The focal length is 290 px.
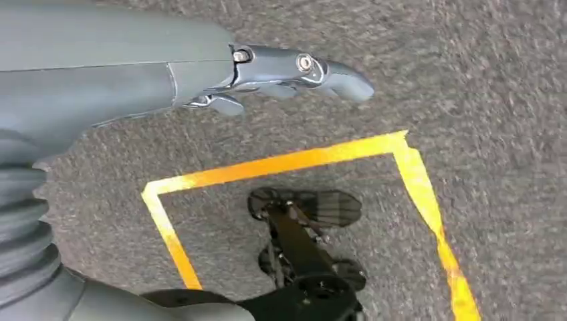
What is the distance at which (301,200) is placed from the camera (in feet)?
2.483

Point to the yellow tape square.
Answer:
[281, 164]

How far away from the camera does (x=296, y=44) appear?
683mm

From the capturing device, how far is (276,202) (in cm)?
76.6
